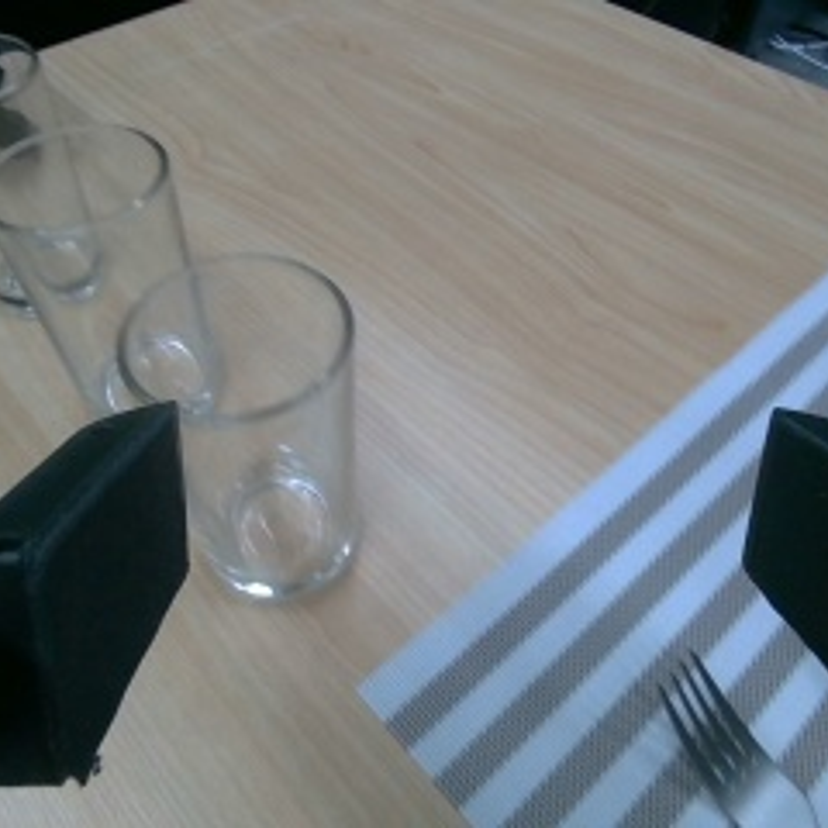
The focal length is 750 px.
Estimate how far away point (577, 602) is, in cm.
26.7
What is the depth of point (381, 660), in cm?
25.4
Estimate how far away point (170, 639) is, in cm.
25.9
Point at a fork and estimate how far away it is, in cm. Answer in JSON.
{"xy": [740, 760], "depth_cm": 23.1}
